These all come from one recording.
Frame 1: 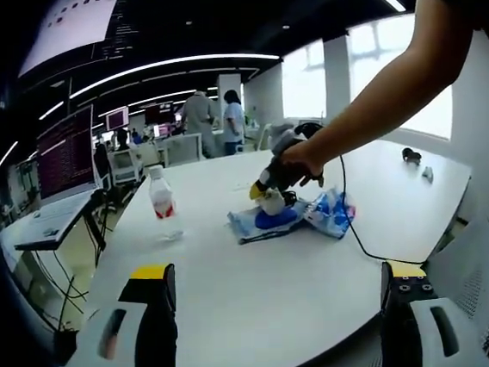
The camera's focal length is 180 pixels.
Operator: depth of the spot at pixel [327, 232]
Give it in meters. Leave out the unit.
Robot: 0.35
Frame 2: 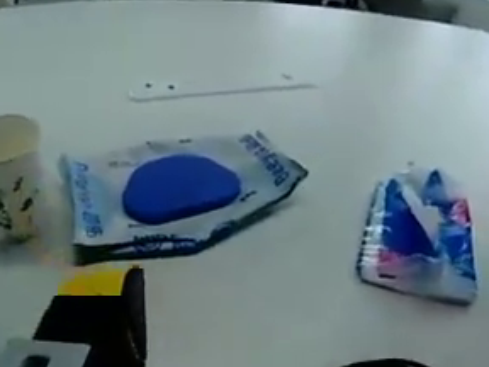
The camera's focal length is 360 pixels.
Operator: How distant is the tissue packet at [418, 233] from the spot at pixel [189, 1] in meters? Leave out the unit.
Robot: 0.92
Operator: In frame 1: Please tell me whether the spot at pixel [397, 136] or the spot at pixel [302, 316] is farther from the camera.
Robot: spot at pixel [397, 136]
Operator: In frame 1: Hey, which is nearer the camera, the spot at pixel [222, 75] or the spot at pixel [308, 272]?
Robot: spot at pixel [308, 272]
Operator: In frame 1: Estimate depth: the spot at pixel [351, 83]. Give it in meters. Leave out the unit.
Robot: 2.33
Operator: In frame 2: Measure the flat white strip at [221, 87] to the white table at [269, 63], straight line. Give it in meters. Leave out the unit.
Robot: 0.15
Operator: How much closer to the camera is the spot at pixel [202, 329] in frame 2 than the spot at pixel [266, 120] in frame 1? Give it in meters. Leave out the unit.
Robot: 5.41
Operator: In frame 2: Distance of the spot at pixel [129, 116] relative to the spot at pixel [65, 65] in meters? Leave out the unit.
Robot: 0.20
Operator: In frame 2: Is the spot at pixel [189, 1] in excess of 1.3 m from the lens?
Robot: no
